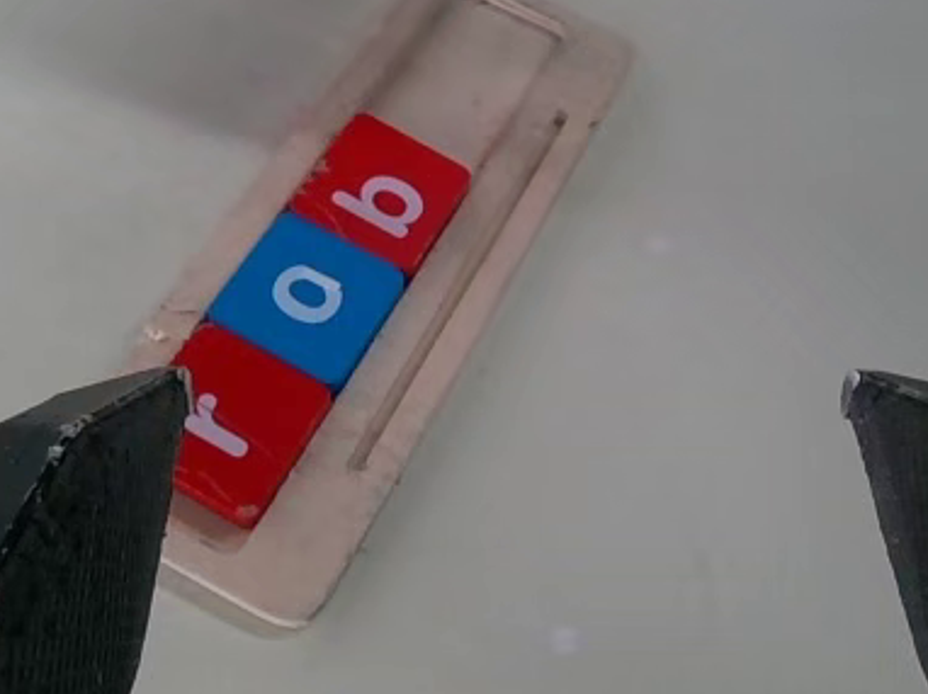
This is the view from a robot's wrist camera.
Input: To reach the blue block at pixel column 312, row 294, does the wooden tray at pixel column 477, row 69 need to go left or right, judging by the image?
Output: left
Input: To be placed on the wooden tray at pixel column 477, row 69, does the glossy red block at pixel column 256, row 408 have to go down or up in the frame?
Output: up
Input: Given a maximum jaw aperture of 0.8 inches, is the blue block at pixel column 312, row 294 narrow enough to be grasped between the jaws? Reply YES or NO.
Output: NO
